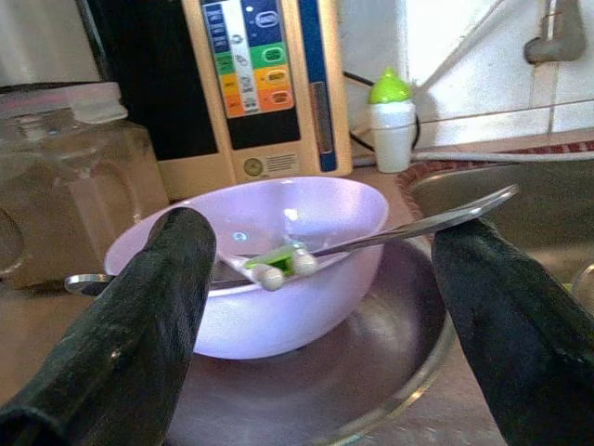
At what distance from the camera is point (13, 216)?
26.5 centimetres

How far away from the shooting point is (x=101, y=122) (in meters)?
0.265

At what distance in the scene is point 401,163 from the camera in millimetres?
443

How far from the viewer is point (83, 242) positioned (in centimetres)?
27.3

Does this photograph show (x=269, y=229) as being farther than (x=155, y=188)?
No

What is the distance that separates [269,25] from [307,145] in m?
0.115

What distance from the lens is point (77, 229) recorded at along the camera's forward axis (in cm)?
26.9

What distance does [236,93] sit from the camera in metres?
0.361

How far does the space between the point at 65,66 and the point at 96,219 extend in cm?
11.2

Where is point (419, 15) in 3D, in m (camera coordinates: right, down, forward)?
(0.151, -0.264, 0.472)

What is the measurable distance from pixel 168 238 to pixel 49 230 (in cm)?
23.9

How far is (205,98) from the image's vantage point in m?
0.364

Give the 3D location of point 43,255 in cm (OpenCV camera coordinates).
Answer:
(-19.2, 2.4, 27.8)

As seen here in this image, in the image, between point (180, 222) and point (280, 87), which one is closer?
point (180, 222)

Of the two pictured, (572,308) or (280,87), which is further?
(280,87)

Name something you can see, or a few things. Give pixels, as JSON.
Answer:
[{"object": "spoon", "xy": [408, 226]}]

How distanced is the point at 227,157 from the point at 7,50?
19.3 cm

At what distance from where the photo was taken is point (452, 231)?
0.092 m
